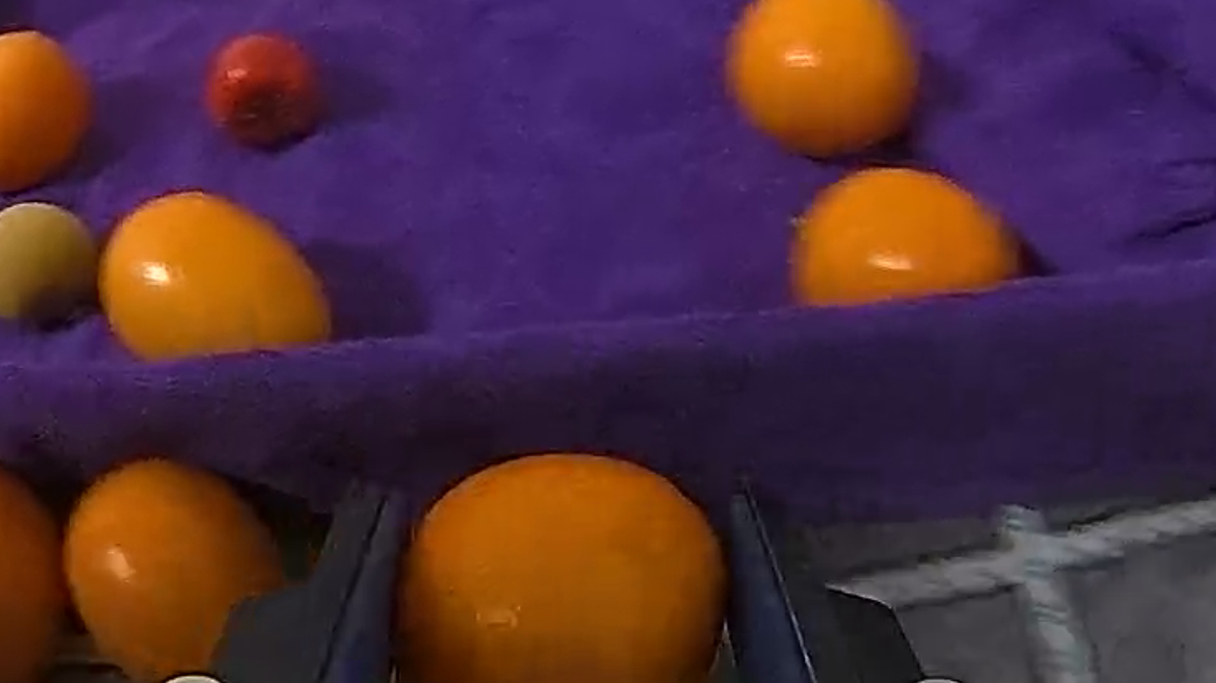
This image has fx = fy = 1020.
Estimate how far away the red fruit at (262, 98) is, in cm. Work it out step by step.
Actual size ≈ 2.4 cm
Endpoints: (262, 35), (262, 146)
Apparent size = 146 - 35 = 111 px
Distance from the camera = focal length · actual size / apparent size = 1020 · 2.4 / 111 = 22.1 cm
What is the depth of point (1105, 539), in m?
0.13
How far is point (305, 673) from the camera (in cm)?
8.1
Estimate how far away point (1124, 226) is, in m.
0.17
